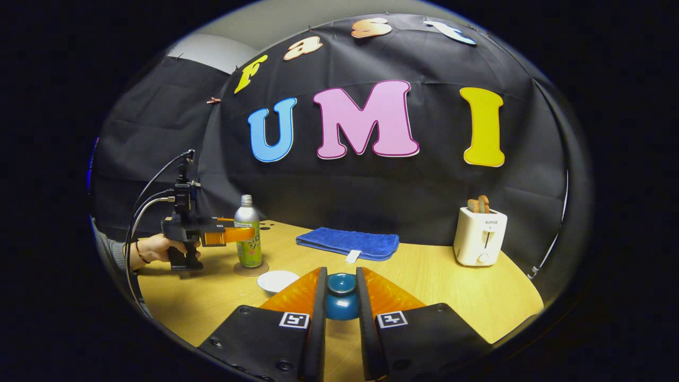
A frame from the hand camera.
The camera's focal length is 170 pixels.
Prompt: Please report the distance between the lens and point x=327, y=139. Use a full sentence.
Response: The camera sees point x=327, y=139 at a depth of 61.1 centimetres.

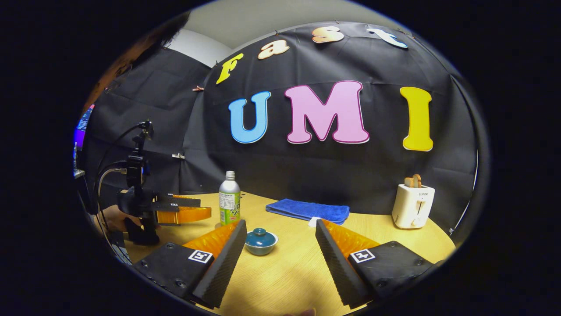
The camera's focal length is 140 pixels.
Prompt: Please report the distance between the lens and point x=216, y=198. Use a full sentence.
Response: The camera sees point x=216, y=198 at a depth of 70.7 centimetres.

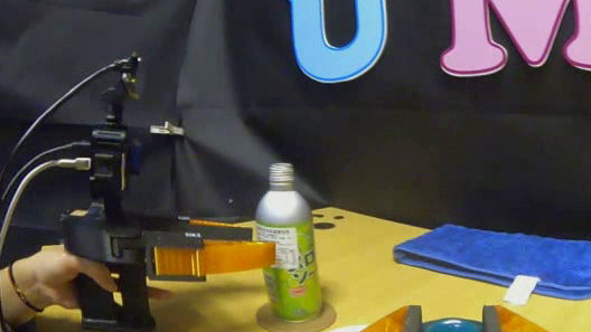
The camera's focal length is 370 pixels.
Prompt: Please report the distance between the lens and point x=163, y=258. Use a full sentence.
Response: The camera sees point x=163, y=258 at a depth of 28.7 centimetres.

